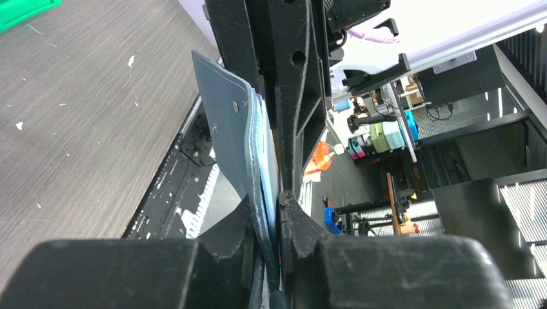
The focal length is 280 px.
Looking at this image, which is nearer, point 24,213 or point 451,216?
point 24,213

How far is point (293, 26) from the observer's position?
14.8 cm

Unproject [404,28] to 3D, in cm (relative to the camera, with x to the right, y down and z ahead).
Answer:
(33.7, -32.9, 71.2)

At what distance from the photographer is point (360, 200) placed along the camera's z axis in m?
5.074

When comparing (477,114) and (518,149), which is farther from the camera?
(477,114)

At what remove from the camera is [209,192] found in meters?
0.610

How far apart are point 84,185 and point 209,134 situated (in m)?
0.286

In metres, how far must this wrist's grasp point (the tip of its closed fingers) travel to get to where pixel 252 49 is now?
0.078

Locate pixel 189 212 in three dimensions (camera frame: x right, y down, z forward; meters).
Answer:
(-0.164, 0.111, 0.547)

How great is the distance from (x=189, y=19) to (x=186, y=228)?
538 millimetres

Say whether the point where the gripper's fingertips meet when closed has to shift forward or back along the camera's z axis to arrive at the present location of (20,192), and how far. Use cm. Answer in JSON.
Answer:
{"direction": "forward", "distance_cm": 18.6}

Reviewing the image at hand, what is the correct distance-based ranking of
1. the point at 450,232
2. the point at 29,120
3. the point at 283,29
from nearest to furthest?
the point at 283,29 < the point at 29,120 < the point at 450,232

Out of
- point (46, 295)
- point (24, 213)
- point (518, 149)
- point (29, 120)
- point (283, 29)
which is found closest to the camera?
point (46, 295)

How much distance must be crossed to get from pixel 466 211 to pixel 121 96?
4.228 meters

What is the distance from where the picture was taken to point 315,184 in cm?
344.0

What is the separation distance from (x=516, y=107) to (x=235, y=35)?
542.1 centimetres

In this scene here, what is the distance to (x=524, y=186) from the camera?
11.469 ft

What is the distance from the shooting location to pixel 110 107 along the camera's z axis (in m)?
0.468

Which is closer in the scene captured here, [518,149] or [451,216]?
[451,216]

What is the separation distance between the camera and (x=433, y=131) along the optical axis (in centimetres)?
463.7

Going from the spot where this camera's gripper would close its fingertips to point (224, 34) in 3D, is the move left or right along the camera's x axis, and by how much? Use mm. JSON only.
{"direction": "left", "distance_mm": 24}

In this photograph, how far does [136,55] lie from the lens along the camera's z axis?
1.788ft

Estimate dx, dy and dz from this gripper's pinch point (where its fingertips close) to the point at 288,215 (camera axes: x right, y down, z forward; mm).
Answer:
(8, 3, -50)

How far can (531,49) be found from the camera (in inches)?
146.36

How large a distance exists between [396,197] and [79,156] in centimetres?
311.8

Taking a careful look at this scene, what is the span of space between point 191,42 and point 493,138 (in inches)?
200.02

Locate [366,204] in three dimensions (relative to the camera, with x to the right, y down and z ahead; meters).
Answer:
(1.203, 0.624, 3.608)
